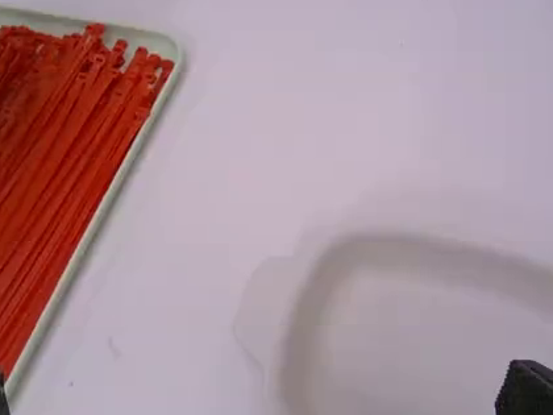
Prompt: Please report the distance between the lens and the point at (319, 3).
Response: 448 millimeters

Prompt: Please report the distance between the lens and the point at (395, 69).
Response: 406 millimeters

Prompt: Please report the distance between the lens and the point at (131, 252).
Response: 356 millimeters

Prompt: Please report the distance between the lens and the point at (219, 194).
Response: 370 millimeters

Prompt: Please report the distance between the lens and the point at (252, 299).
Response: 288 millimeters

